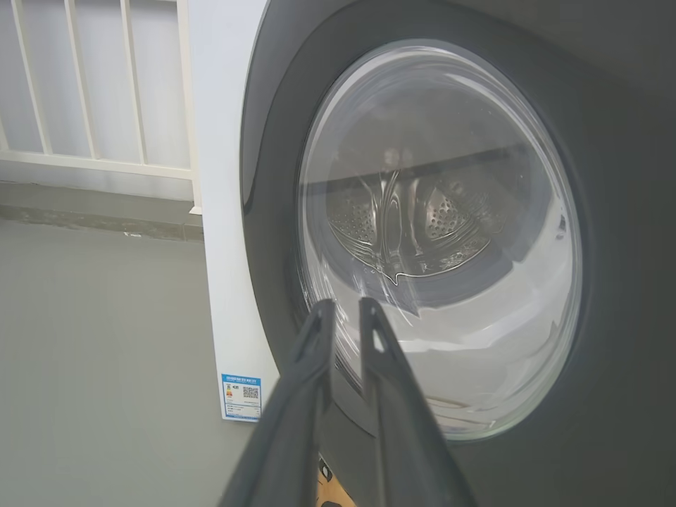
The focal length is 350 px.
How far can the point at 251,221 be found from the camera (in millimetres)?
422

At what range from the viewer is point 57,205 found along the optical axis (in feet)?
4.27

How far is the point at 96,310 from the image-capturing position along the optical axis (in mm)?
905

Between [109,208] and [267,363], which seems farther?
[109,208]

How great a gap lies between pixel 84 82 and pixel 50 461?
44.23 inches

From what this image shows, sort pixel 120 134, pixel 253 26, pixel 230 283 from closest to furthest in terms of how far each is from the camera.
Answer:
pixel 253 26, pixel 230 283, pixel 120 134

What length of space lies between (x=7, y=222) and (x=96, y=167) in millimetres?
391

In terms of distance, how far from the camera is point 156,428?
0.63 m

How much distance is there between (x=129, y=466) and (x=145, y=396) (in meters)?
0.14

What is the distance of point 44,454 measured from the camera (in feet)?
1.87

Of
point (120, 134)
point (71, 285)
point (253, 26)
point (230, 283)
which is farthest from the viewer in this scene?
point (120, 134)

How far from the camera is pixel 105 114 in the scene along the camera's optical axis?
119.5cm

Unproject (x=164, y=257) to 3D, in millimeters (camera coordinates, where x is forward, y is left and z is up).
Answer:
(1172, 569, -11)

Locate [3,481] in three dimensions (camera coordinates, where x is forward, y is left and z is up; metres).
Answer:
(0.524, 0.503, -0.344)

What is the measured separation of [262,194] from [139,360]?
0.60 metres

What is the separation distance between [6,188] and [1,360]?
98.5 centimetres

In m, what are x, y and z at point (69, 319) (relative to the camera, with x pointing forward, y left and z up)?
(0.863, 0.648, -0.159)

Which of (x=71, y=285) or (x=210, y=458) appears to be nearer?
(x=210, y=458)

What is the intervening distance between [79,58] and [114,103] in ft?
0.52

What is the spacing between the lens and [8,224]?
127.1cm

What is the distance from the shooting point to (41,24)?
41.89 inches

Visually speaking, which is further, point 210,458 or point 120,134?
point 120,134

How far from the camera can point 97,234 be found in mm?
1270
